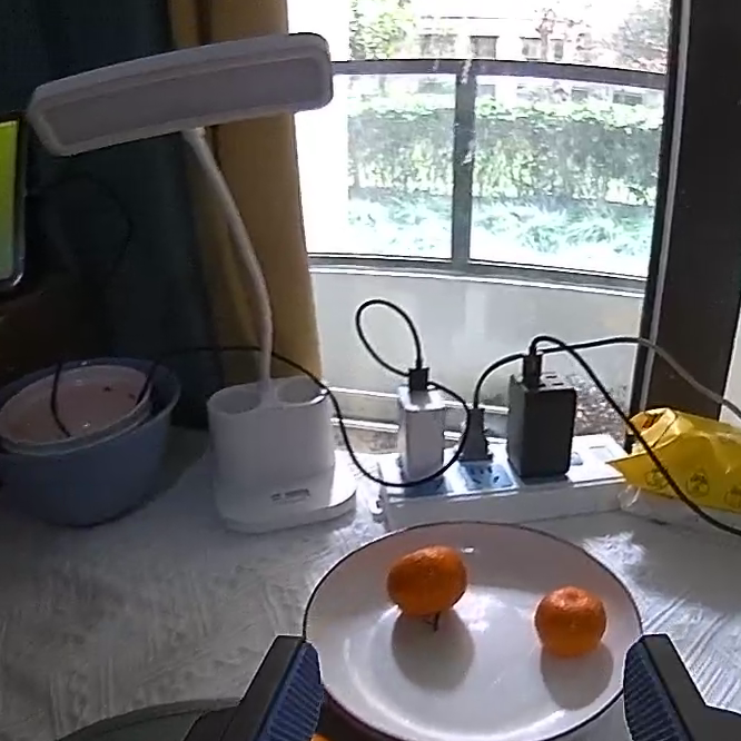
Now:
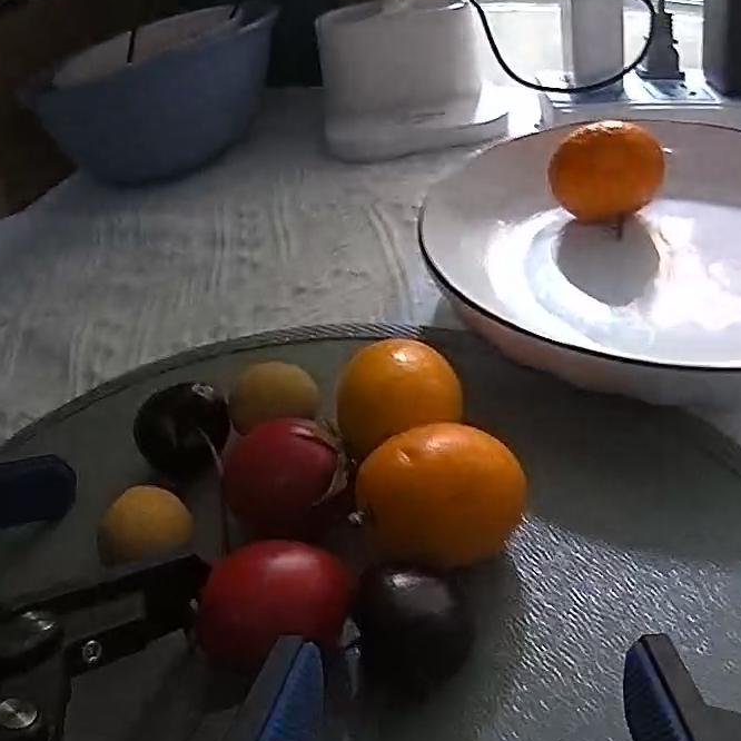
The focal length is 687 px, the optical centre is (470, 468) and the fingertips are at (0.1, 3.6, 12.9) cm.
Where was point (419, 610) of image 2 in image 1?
out of view
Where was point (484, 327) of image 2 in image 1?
[347, 720]
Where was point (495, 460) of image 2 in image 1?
out of view
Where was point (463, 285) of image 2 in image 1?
[333, 684]
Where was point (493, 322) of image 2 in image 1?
[352, 719]
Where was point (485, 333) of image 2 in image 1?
[348, 722]
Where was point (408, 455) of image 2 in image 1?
out of view
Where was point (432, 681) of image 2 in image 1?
out of view
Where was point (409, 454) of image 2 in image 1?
out of view
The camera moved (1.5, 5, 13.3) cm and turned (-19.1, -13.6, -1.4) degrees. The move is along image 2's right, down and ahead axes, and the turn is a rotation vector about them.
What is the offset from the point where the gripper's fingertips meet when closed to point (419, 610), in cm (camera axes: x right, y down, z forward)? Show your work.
Match in image 1: out of view, so can't triangulate
Estimated depth ≈ 13.0 cm
Right of the camera = (x - centre x) * depth / focal length = (419 - 470) * 13.0 / 687 = -1.0 cm
Down from the camera = (y - centre y) * depth / focal length = (610 - 468) * 13.0 / 687 = 2.7 cm
From the fingertips = (right, down, depth) - fingertips = (-1.0, 2.7, 13.0) - (0.1, 3.6, 12.9) = (-1.1, -0.9, 0.1) cm
Would closing now pinch that exact spot? yes
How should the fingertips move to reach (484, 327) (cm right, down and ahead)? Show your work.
Match in image 1: (347, 720)
Lens distortion: too large to triangulate
Estimated depth ≈ 18.9 cm
Right of the camera = (x - centre x) * depth / focal length = (484 - 470) * 18.9 / 687 = 0.4 cm
Down from the camera = (y - centre y) * depth / focal length = (327 - 468) * 18.9 / 687 = -3.9 cm
From the fingertips = (right, down, depth) - fingertips = (0.4, -3.9, 18.9) - (0.1, 3.6, 12.9) = (0.3, -7.5, 6.0) cm
Would closing now pinch that exact spot? no
